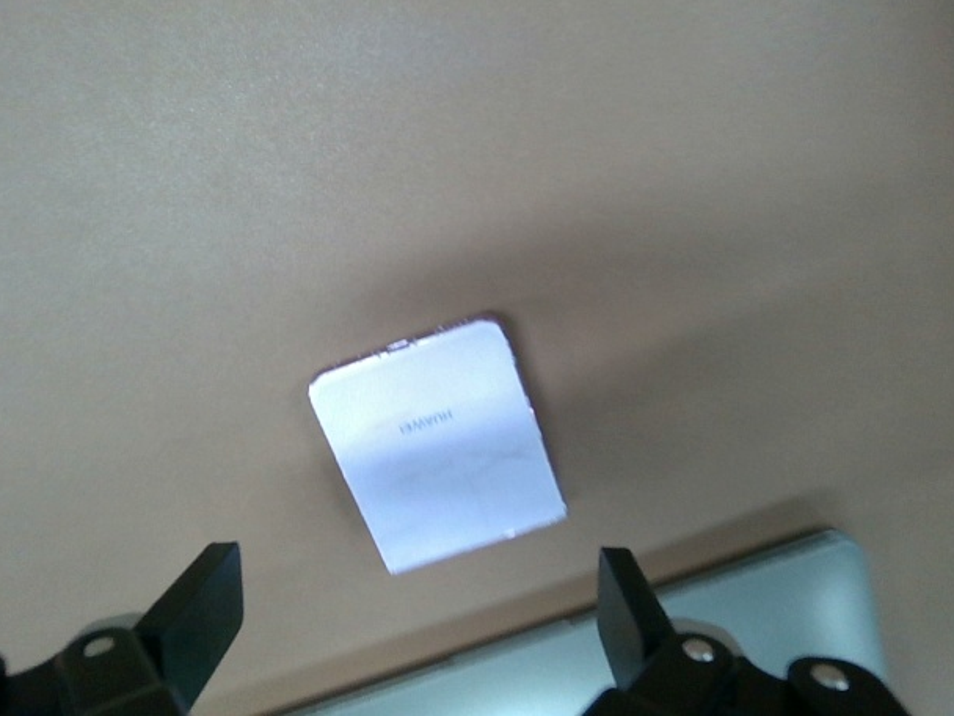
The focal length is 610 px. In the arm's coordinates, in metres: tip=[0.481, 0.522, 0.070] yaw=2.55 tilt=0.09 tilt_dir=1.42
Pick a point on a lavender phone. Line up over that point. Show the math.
Lavender phone: pixel (433, 462)
Spot straight below the gripper: (427, 468)
Error right in the picture: about 0.002 m
Error up in the picture: about 0.002 m
Picture right, in the arm's axes = (cos(yaw), sin(yaw)) = (cos(2.55), sin(2.55)) = (-0.830, 0.558)
Picture up, in the arm's axes = (-sin(yaw), cos(yaw)) = (-0.558, -0.830)
Move = error right * picture right + error up * picture up = 0.002 * (-0.830, 0.558) + 0.002 * (-0.558, -0.830) = (-0.003, -0.001) m
Target = tip + move = (0.481, 0.522) + (-0.003, -0.001) = (0.478, 0.521) m
Distance to move = sqrt((-0.003)^2 + (-0.001)^2) = 0.003 m
Lined up before the move (within 0.02 m)? 0.003 < 0.02, so yes
